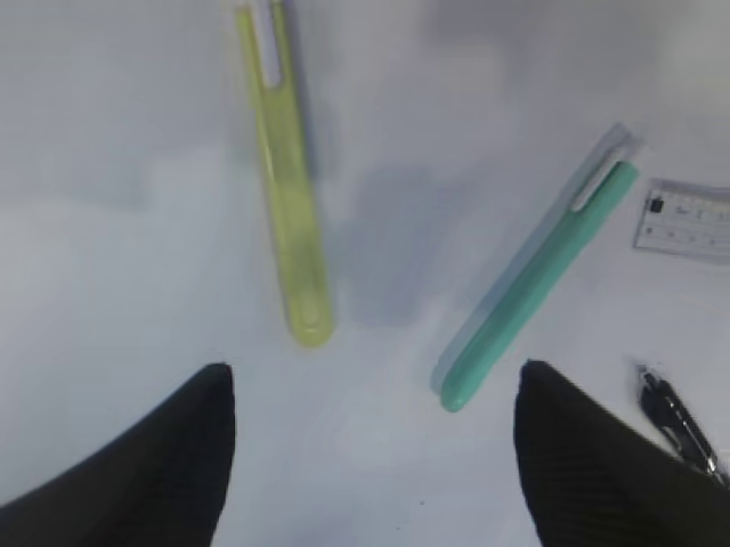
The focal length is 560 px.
Input: Any idea how wide the teal cutter is? Tell me briefly.
Output: Around 1.3 centimeters, I'd say.
Input: how big is the teal cutter lengthwise
Tell me briefly.
Output: It measures roughly 11.8 centimeters.
Input: Depth to the yellow-green knife, please. Tell me briefly.
Output: That's 19.2 centimeters.
